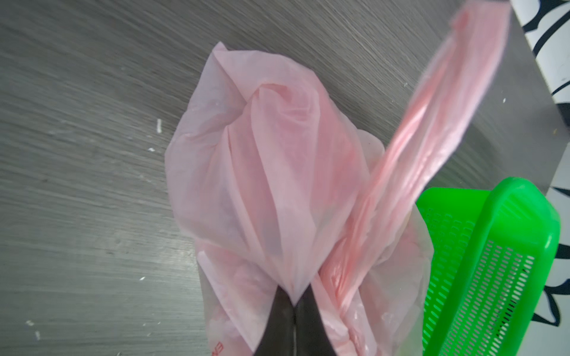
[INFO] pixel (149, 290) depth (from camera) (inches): 6.7
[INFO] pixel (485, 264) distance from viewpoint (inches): 14.4
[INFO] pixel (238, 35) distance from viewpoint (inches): 6.4
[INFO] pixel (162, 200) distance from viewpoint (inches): 6.4
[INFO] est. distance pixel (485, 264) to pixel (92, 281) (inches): 22.1
